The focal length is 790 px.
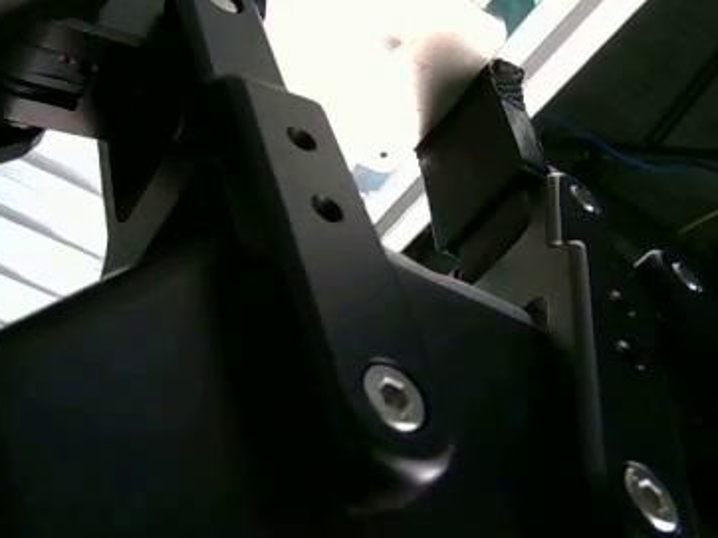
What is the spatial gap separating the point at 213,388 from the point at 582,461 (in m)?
0.04

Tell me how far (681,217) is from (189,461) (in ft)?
5.10

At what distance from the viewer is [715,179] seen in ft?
4.70

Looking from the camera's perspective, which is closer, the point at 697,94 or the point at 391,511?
the point at 391,511

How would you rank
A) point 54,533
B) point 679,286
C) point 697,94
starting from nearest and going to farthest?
point 54,533, point 679,286, point 697,94

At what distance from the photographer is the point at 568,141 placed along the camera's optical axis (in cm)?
133.2

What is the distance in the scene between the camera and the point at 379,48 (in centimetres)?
14.9

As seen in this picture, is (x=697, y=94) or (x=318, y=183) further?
(x=697, y=94)

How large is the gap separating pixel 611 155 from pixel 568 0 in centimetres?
107.4

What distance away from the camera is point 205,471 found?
0.07 metres

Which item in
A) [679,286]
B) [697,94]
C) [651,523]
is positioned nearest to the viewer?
[651,523]

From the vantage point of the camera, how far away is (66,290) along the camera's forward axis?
42.7cm

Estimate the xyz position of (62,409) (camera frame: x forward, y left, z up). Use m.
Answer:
(0.062, 0.023, -0.011)

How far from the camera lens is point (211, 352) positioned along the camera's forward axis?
0.241 ft

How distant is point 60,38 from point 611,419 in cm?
8.2

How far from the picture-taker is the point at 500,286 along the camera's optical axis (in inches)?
4.91

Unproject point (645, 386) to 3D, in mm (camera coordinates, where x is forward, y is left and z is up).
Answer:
(96, -34, -14)

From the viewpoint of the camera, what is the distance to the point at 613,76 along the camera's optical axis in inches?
50.07

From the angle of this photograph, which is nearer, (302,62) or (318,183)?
(318,183)

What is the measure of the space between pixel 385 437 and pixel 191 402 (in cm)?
1.7

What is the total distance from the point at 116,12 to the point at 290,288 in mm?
57

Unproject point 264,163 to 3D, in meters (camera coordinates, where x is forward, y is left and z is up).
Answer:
(0.084, 0.010, 0.011)

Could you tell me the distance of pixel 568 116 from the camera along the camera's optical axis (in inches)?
51.78
